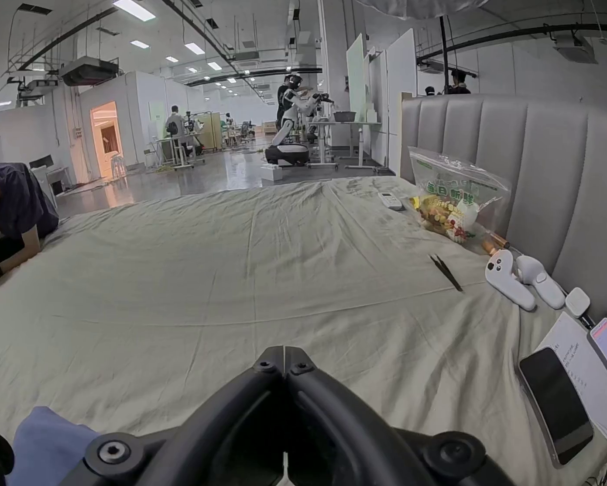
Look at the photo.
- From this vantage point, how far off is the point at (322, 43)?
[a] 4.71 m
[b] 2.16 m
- [a]
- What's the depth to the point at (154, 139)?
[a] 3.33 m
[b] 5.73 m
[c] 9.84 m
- [b]
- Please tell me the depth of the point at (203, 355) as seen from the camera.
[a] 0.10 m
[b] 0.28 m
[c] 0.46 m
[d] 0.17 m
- [b]
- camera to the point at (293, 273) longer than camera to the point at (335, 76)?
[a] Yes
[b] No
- [b]
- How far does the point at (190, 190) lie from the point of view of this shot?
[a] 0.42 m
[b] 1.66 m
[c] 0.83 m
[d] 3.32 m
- [d]
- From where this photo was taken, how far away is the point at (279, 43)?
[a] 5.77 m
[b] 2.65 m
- [a]
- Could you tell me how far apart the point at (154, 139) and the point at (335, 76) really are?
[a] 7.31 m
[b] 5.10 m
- [b]
